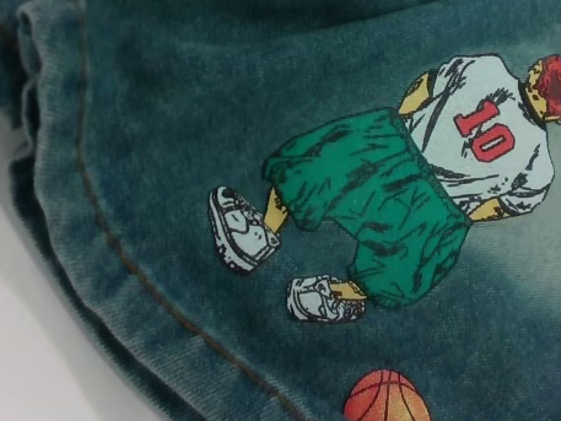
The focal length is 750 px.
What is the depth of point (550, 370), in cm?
23.2
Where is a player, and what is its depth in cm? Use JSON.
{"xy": [404, 177], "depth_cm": 23.6}
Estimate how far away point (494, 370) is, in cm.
22.3
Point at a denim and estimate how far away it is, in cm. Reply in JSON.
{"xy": [174, 26], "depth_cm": 19.7}
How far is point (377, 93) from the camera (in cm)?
23.8
